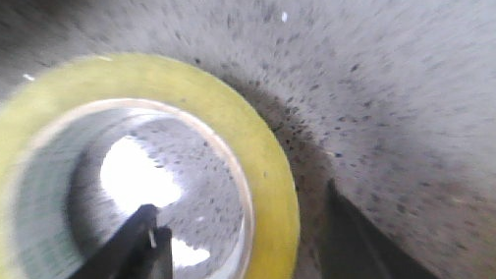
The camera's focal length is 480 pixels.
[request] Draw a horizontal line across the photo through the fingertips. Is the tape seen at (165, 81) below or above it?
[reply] above
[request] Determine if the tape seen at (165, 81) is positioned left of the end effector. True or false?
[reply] true
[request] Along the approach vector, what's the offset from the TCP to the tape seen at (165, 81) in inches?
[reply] roughly 2.1 in
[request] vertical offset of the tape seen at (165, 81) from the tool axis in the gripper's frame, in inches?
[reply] up: 0.9 in
